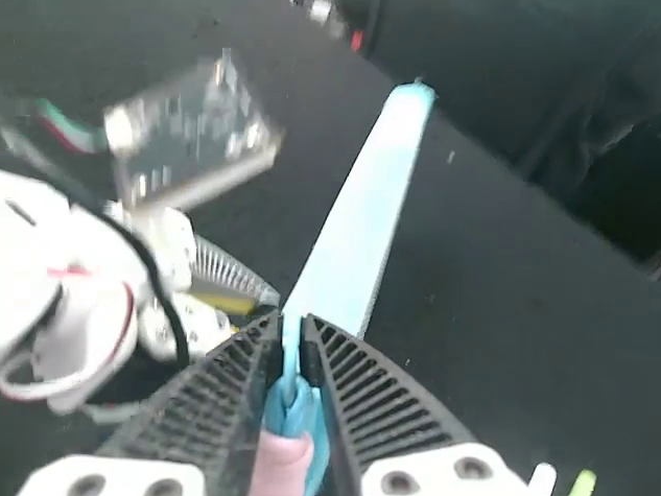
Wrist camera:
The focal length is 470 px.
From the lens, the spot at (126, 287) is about 6 in away.
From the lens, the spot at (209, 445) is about 3 in away.
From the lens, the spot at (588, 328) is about 14 in away.
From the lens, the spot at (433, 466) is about 3 in away.
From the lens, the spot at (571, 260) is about 16 in away.
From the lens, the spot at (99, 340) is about 6 in away.
